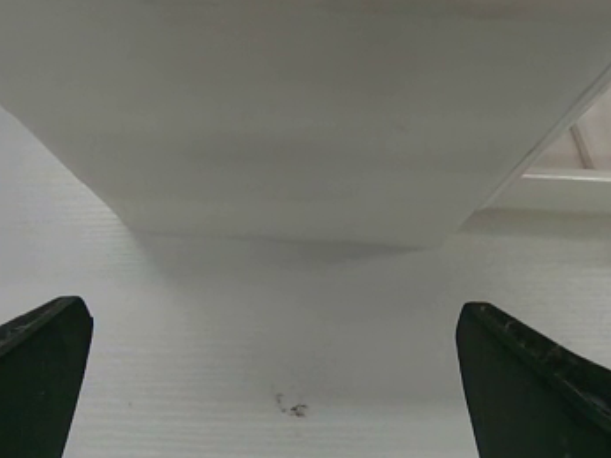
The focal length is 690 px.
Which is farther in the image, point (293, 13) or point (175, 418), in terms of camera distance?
point (175, 418)

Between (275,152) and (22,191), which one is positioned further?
(22,191)

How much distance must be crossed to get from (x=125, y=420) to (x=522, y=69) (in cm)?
26.3

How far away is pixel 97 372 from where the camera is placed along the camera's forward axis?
345 mm

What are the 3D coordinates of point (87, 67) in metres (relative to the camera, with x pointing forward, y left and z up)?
(0.173, 0.055, 0.041)

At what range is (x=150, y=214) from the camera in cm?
32.3

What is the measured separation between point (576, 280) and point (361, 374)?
0.12 m

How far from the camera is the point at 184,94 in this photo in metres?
0.18

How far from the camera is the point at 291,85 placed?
0.572 feet

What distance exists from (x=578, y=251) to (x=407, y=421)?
4.96 inches

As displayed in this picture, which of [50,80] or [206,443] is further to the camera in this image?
[206,443]

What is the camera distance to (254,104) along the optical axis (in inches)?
7.42

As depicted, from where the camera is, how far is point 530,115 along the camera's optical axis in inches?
7.28

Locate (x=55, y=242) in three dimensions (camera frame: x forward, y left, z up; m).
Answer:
(0.361, 0.132, -0.007)

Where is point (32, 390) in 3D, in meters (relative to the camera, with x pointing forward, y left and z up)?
(0.119, 0.048, -0.028)

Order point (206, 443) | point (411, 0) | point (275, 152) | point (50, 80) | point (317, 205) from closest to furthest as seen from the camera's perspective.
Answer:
point (411, 0)
point (50, 80)
point (275, 152)
point (317, 205)
point (206, 443)

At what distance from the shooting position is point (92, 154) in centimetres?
24.1

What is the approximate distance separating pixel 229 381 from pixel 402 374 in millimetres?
86

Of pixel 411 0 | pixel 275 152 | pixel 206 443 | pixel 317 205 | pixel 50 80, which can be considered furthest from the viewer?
pixel 206 443

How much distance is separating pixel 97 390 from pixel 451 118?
0.24 metres

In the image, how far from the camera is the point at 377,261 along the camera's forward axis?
1.177ft

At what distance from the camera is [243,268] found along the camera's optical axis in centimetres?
35.8

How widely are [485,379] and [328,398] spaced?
221 millimetres
